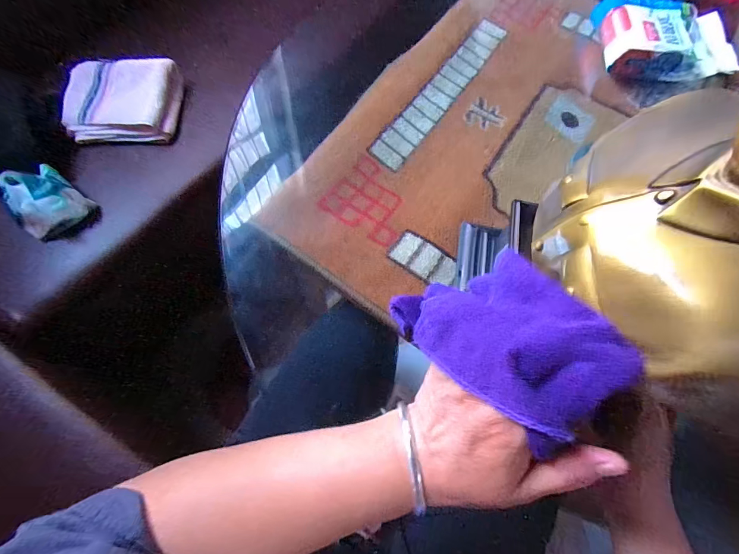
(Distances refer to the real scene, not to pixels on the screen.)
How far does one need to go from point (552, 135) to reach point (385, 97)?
0.754 feet

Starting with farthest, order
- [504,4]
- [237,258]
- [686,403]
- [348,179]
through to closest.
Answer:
[504,4]
[348,179]
[237,258]
[686,403]

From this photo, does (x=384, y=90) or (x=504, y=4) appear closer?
(x=384, y=90)

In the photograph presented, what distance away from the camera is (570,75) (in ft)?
1.683

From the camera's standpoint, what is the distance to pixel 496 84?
0.497 metres

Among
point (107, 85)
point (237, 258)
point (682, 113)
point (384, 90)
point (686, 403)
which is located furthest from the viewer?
point (107, 85)

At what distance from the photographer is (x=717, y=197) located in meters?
0.163

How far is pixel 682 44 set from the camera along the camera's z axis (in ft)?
1.529

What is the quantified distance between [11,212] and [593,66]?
2.996 ft

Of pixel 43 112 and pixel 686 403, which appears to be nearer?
pixel 686 403

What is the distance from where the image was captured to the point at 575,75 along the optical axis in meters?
0.517

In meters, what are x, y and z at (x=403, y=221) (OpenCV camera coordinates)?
(0.040, -0.064, 0.404)

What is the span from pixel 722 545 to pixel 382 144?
581 mm

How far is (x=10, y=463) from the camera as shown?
0.342 metres

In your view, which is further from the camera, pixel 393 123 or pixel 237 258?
pixel 393 123

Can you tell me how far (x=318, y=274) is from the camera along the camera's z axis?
1.202 ft

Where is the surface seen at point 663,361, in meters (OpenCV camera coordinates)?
(0.143, 0.041, 0.169)

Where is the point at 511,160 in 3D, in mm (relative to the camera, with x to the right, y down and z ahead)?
(183, -151, 447)

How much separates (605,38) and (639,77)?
81 mm

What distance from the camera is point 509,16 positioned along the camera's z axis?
544mm

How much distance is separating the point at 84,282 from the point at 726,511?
0.859m

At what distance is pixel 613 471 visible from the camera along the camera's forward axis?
0.575ft

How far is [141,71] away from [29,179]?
0.288 meters
